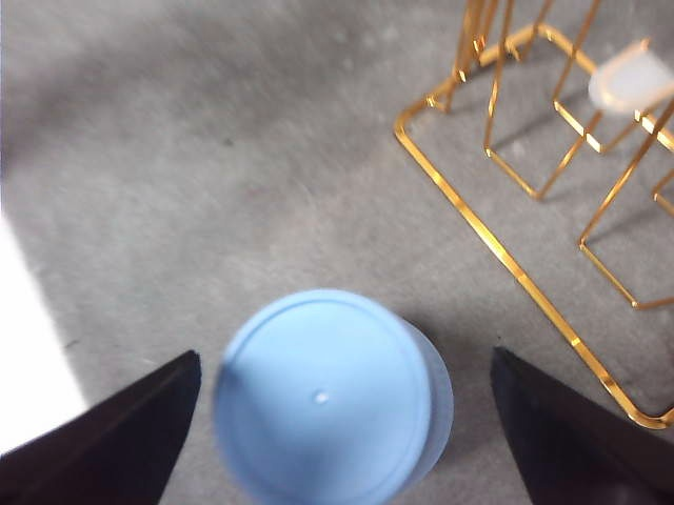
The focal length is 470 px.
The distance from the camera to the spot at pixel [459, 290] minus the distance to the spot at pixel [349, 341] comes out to 147 mm.
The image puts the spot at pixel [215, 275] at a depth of 291 mm.
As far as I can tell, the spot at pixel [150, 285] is 293 mm from the camera.
